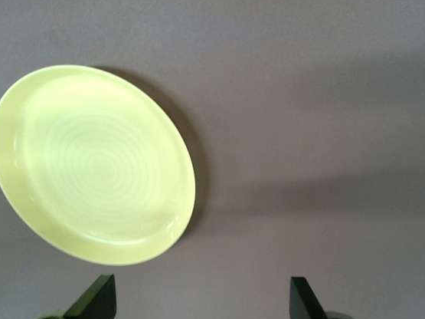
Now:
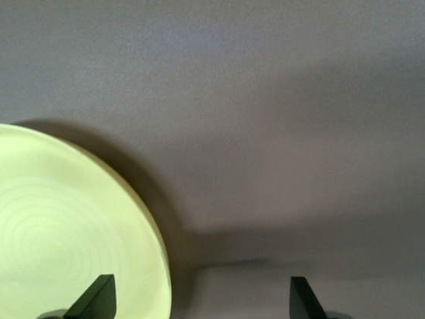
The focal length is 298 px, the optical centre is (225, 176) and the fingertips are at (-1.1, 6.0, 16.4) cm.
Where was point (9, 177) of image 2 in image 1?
[81, 106]
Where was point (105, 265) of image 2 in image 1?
[142, 184]
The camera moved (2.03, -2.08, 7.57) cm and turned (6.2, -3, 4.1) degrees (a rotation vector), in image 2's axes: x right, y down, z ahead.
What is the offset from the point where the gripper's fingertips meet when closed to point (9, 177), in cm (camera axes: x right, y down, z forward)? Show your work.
In image 1: (81, 106)
Lens distortion: small
Without the rotation = (81, 106) rotated by (-6.2, 3, -4.1) degrees = (99, 150)
Shift in x = 99 - 9 = 90 px
Pixels from centre = 99 - 225 = -126 px
Depth = (focal length · move right - pixels from centre · move ahead) / shift = (298 · 2.03 - (-126) · 7.57) / 90 = (604.94 - (-953.82)) / 90 = 1558.76 / 90 = 17.3 cm
Right of the camera ≈ -12.7 cm
Down from the camera ≈ 0.1 cm
Offset = (right, down, depth) - fingertips = (-12.7, 0.1, 17.3) - (-1.1, 6.0, 16.4) = (-11.6, -5.9, 0.9) cm
Between the fingers? no
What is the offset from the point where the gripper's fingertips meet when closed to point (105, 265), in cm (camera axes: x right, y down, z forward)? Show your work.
In image 1: (142, 184)
Lens distortion: small
Without the rotation = (142, 184) rotated by (-6.2, 3, -4.1) degrees = (160, 222)
Shift in x = 160 - 105 = 55 px
Pixels from centre = 160 - 225 = -65 px
Depth = (focal length · move right - pixels from centre · move ahead) / shift = (298 · 2.03 - (-65) · 7.57) / 55 = (604.94 - (-492.05)) / 55 = 1096.99 / 55 = 19.9 cm
Right of the camera ≈ -8.2 cm
Down from the camera ≈ 6.1 cm
Offset = (right, down, depth) - fingertips = (-8.2, 6.1, 19.9) - (-1.1, 6.0, 16.4) = (-7.1, 0.1, 3.5) cm
Between the fingers? no
